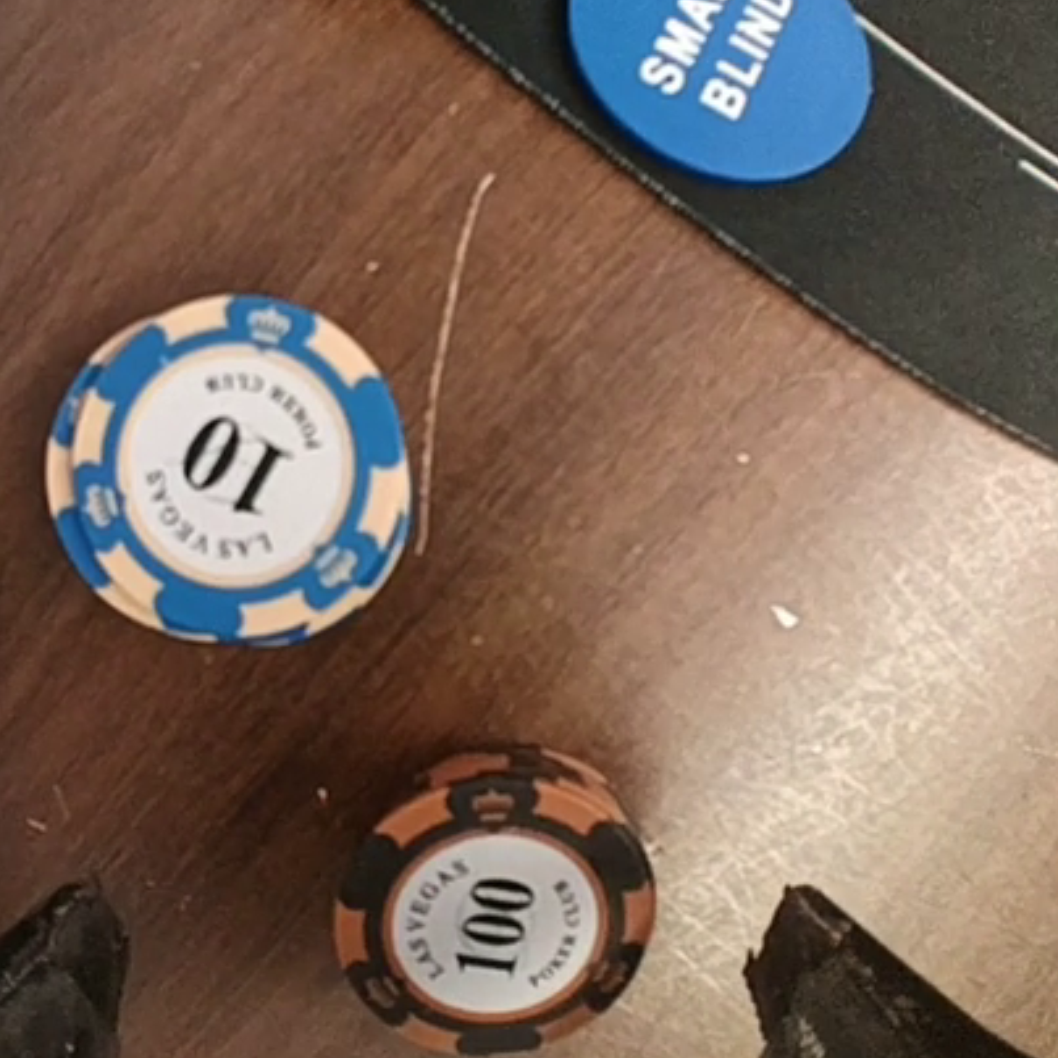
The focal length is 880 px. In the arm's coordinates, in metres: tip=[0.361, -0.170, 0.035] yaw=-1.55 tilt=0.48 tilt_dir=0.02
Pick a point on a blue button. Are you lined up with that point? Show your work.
Blue button: at (715, 40)
Spot straight below the gripper: (437, 922)
Gap right in the picture ≈ 0.042 m
Gap up in the picture ≈ 0.121 m
Picture right, in the arm's axes = (cos(yaw), sin(yaw)) = (cos(-1.55), sin(-1.55)) = (0.021, -1.000)
Picture up, in the arm's axes = (-sin(yaw), cos(yaw)) = (1.000, 0.021)
Move = gap right · picture right + gap up · picture up = 0.042 · (0.021, -1.000) + 0.121 · (1.000, 0.021) = (0.122, -0.039) m
Target = tip + move = (0.361, -0.170) + (0.122, -0.039) = (0.483, -0.209) m
Length of the move = √(0.122² + (-0.039)²) = 0.128 m
Lined up (within 0.02 m)? 0.128 ≥ 0.02, so no
